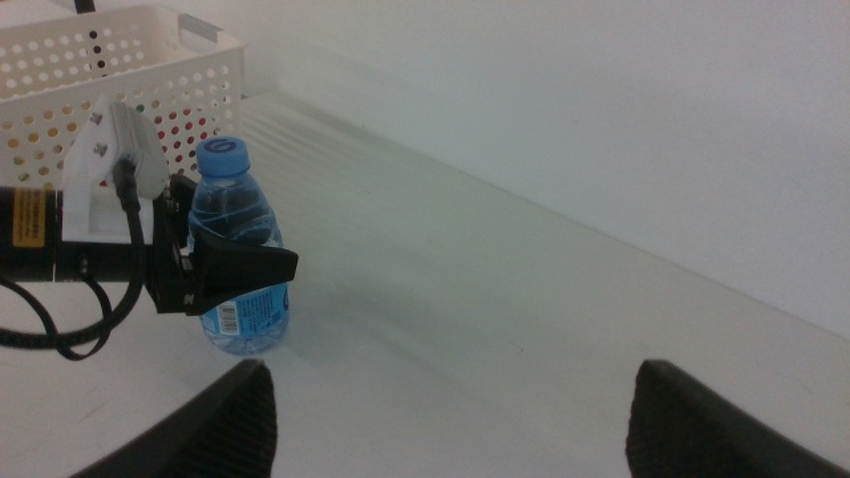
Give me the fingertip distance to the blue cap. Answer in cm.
Roughly 31.5 centimeters.

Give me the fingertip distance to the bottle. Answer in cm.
Roughly 35.3 centimeters.

